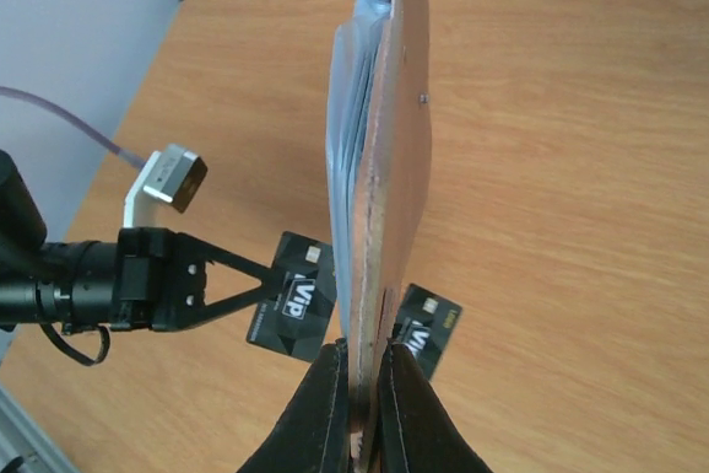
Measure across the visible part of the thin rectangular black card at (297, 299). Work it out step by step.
True span: about 8.3 cm
Edges: (280, 353), (317, 241)
Span in pixels = sqrt((317 - 280)^2 + (353 - 241)^2) = 118 px
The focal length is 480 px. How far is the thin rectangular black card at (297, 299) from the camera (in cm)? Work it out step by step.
Depth = focal length * true span / span in pixels = 480 * 8.3 / 118 = 33.8 cm
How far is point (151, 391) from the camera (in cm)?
52.7
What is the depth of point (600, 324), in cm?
34.6
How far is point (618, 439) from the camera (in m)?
0.318
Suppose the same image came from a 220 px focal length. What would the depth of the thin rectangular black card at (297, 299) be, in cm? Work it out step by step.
Depth = focal length * true span / span in pixels = 220 * 8.3 / 118 = 15.5 cm
